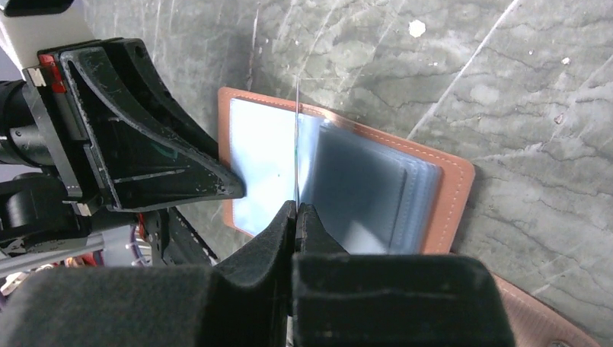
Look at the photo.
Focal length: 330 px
> In terms of distance from the camera, by what margin does the point at [100, 191] exceed the point at [386, 141]?
[A] 4.1 centimeters [B] 2.9 centimeters [C] 5.9 centimeters
[C] 5.9 centimeters
> i need the depth for the point at [400, 154]
[A] 20.2 centimeters [B] 14.1 centimeters
[B] 14.1 centimeters
> What is the depth value of the point at [220, 95]?
[A] 13.1 centimeters [B] 21.3 centimeters [C] 8.1 centimeters
[B] 21.3 centimeters
> How much distance lies between the point at [449, 325] and the point at [400, 154], point to point?
[A] 18.0 centimeters [B] 11.7 centimeters
[B] 11.7 centimeters
> Which is further into the scene, the point at [154, 156] or the point at [449, 325]?
[A] the point at [154, 156] [B] the point at [449, 325]
[A] the point at [154, 156]
> Distance of the point at [100, 191] relative to the point at [11, 26]?
[A] 21.2 centimeters [B] 9.8 centimeters [C] 14.4 centimeters [D] 31.1 centimeters
[B] 9.8 centimeters
